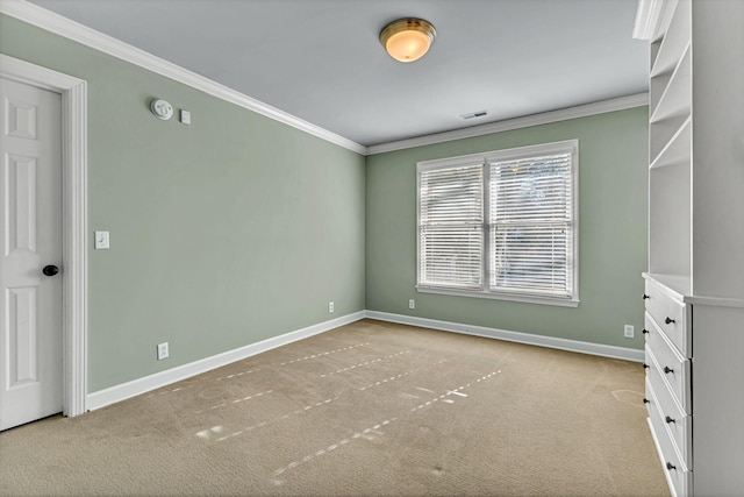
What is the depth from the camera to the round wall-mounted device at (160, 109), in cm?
286.9
